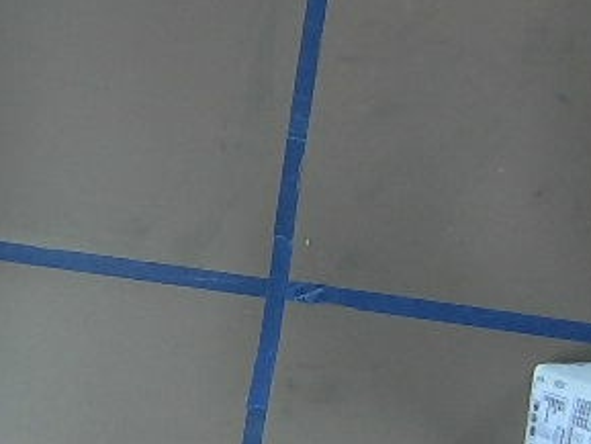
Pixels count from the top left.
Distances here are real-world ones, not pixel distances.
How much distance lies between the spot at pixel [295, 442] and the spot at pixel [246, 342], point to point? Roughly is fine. 6 centimetres
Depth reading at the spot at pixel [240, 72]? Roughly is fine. 48 centimetres
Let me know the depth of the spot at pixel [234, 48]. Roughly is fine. 48 centimetres
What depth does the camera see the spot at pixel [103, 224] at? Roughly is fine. 47 centimetres
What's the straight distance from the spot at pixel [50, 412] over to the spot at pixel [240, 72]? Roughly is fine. 20 centimetres
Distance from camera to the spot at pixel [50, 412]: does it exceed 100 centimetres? no
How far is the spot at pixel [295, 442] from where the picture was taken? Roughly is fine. 49 centimetres
